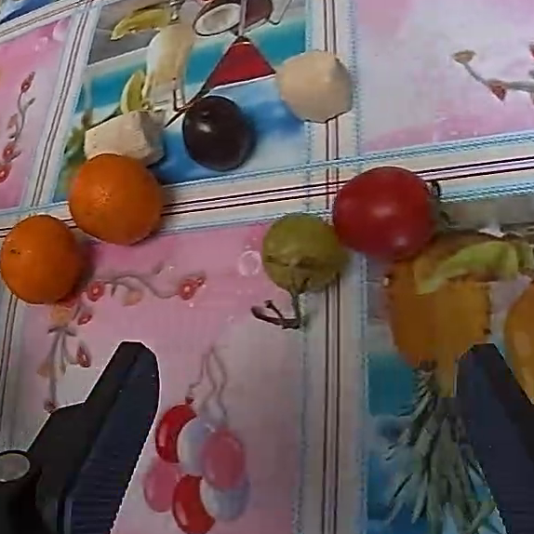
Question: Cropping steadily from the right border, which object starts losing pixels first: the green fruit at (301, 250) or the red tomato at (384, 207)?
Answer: the red tomato

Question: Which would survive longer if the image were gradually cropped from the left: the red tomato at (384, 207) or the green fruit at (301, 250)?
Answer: the red tomato

